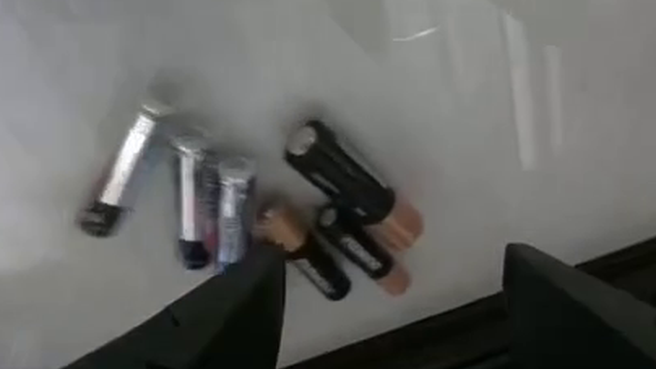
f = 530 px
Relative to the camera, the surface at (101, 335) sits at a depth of 185 millimetres.
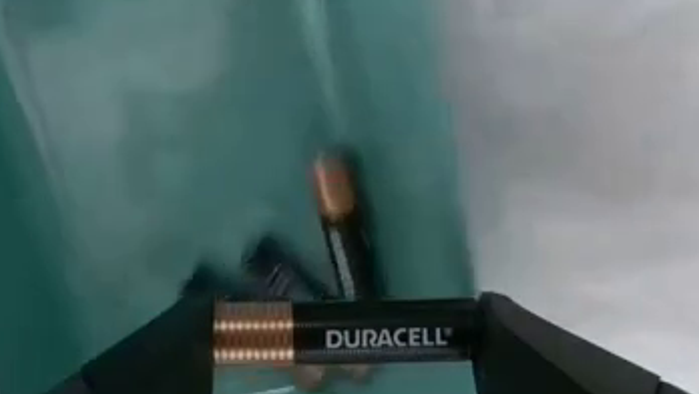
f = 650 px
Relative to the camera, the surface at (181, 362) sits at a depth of 82 millimetres.
